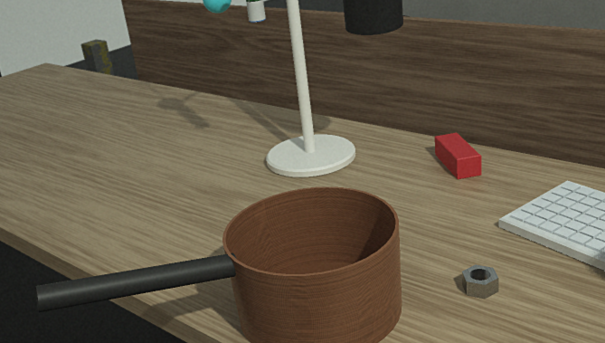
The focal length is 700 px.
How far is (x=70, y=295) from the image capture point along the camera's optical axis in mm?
575

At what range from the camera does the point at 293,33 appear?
96.6 centimetres

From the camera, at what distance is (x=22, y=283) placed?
2322mm

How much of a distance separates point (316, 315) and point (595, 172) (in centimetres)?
49.0

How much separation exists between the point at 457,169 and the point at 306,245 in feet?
0.883

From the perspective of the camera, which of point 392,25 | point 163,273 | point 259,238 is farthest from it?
point 392,25

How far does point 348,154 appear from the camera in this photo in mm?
1020

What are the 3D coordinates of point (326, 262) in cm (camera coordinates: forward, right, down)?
(78.1, 2.6, 10.1)

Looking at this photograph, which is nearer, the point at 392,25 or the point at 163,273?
the point at 163,273

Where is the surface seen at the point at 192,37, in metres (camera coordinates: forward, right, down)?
(1.815, -0.287, -0.349)

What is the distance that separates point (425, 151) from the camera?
1031 mm

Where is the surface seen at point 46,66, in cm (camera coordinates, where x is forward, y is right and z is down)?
(177.9, -65.3, -26.8)

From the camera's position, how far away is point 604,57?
113.2 centimetres

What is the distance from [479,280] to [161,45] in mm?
1406

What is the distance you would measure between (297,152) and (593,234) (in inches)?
17.75

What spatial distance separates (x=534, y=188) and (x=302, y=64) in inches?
13.98

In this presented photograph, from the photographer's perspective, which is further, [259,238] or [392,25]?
[392,25]

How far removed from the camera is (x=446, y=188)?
0.916 metres

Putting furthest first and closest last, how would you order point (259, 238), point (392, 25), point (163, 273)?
point (392, 25)
point (259, 238)
point (163, 273)

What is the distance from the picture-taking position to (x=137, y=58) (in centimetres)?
201.7

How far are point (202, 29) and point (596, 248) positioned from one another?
1.274m

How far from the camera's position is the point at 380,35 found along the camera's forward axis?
1.413 meters

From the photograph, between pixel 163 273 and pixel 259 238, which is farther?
pixel 259 238
